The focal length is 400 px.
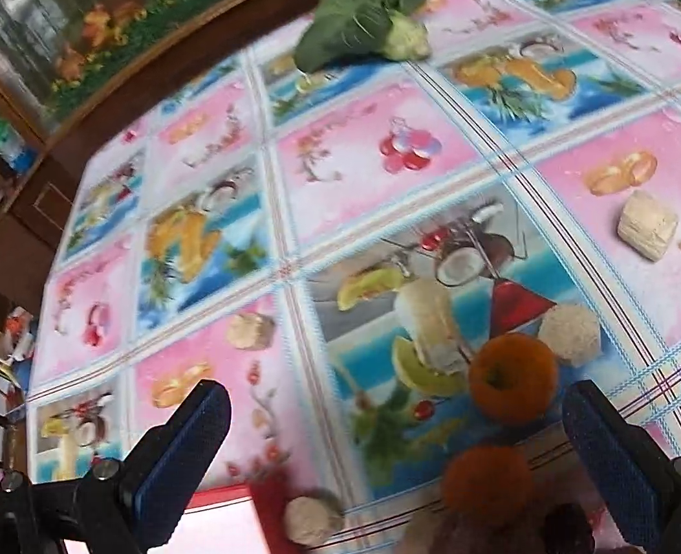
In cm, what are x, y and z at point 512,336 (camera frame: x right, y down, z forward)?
(6.3, 2.3, 13.7)

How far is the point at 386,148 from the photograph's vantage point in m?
0.259

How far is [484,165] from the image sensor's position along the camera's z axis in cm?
21.8

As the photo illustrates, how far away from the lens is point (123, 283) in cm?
31.1

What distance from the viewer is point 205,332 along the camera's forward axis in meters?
0.241

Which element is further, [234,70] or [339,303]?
[234,70]

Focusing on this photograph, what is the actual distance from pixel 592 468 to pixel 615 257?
12.1cm

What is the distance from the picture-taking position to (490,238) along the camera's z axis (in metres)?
0.193

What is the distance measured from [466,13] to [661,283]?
1.093 feet

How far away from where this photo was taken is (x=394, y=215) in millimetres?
226

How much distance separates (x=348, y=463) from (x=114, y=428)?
7.09 inches

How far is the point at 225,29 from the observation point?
3.126ft

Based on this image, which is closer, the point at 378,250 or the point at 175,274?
the point at 378,250

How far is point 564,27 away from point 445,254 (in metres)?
0.265

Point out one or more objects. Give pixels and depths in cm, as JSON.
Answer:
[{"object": "red-rimmed tray", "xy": [271, 515], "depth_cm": 14.5}]

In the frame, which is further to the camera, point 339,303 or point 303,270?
point 303,270

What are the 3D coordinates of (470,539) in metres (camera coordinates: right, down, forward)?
(0.048, 0.106, 0.128)

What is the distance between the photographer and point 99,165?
47.5 centimetres
